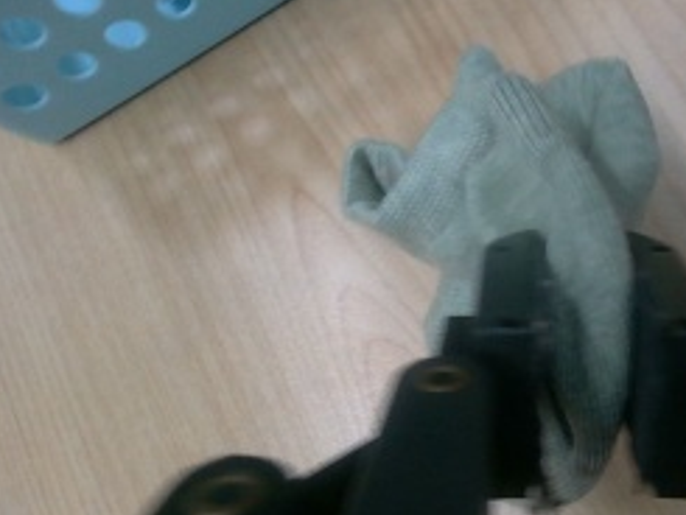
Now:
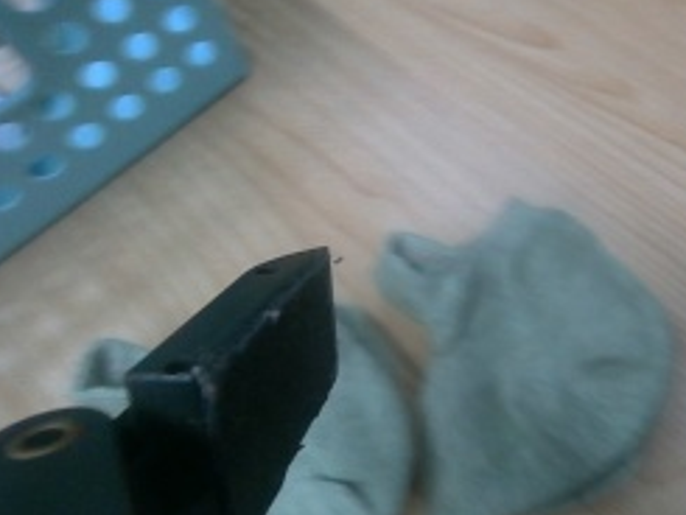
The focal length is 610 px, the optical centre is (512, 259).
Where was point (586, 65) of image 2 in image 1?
out of view
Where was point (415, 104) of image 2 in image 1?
out of view
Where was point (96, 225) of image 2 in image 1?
out of view
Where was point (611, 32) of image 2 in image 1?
out of view
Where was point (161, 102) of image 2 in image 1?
out of view
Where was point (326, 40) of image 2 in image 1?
out of view
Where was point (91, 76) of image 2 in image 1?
out of view
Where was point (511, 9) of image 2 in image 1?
out of view
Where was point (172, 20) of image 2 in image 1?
out of view
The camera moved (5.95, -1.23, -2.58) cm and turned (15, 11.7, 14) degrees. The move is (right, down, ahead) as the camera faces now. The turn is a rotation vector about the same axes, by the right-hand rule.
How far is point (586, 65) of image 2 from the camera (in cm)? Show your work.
Match in image 1: out of view, so can't triangulate
Depth by eye ≈ 23.5 cm
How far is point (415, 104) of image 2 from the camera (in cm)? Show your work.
Match in image 1: out of view, so can't triangulate
Depth by eye ≈ 22.6 cm
